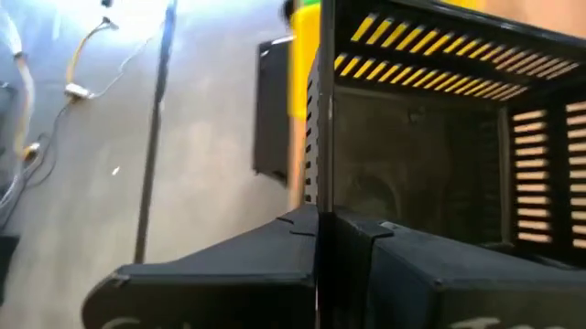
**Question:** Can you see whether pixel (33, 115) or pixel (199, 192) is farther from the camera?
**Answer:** It's pixel (33, 115).

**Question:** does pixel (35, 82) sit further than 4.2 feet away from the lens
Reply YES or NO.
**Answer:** YES.

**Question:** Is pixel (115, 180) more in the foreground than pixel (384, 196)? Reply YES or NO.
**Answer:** NO.

